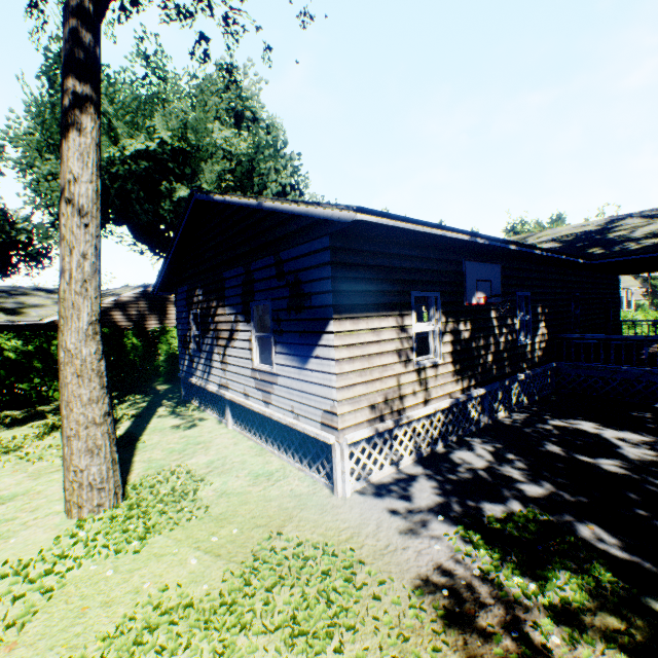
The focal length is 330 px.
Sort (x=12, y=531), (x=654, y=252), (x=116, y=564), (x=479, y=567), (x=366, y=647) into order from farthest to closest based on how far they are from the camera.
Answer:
(x=654, y=252) > (x=12, y=531) > (x=116, y=564) > (x=479, y=567) > (x=366, y=647)

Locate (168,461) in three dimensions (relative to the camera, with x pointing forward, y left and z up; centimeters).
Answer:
(755, 369, -303)

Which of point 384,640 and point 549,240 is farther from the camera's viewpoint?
point 549,240

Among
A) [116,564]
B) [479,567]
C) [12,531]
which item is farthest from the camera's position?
[12,531]

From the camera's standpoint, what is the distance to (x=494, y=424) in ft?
29.2

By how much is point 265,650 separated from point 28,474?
724 centimetres

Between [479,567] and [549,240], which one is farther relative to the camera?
[549,240]

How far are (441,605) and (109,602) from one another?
3738 mm

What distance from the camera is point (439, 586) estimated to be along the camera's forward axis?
377 cm

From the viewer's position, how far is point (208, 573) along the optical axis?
414 cm

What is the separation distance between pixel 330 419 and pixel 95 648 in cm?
375

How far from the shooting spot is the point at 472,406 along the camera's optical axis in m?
10.6

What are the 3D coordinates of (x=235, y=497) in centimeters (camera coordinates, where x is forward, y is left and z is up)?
(588, 166, -301)

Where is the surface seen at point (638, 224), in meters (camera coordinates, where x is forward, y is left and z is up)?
(11.84, -11.16, 3.76)

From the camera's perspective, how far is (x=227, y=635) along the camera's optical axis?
3.31 metres

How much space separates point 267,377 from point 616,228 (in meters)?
14.0

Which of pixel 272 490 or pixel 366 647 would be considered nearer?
pixel 366 647

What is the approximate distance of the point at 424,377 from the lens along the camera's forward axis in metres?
7.05

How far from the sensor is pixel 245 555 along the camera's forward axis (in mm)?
4418

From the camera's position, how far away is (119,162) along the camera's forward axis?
1950 centimetres

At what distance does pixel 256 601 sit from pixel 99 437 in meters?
3.81

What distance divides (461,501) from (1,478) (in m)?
9.38

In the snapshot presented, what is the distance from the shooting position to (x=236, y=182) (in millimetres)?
25984
